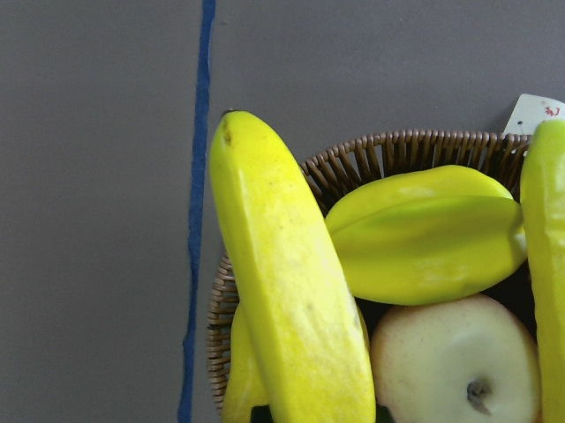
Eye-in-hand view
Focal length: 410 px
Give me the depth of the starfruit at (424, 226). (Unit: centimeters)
about 18.9 centimeters

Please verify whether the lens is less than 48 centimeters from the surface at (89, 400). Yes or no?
yes

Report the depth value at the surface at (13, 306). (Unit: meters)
about 0.304 meters

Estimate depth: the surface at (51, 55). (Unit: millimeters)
about 304 millimeters

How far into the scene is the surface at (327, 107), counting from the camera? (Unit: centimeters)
about 27.1 centimeters

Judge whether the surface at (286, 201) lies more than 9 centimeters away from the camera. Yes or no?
yes

